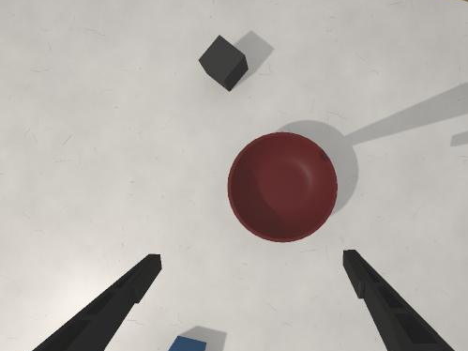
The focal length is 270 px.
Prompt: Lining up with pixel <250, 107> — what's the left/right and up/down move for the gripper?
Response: The move is 1.0 cm to the left and 7.0 cm up.

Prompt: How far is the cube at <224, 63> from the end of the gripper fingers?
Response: Estimated at 17.0 cm.

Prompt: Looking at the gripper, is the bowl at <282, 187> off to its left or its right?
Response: Hmm, right.

